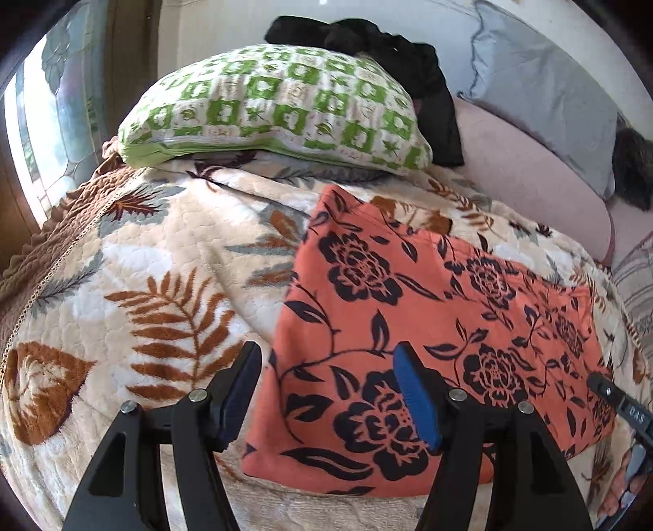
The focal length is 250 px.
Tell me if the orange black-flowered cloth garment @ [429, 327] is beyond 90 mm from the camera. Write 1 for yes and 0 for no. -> 1
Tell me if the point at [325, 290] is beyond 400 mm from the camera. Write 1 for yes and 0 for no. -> 0
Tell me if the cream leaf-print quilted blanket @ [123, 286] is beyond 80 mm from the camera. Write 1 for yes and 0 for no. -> 1
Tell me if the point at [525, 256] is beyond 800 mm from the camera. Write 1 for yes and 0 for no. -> 0
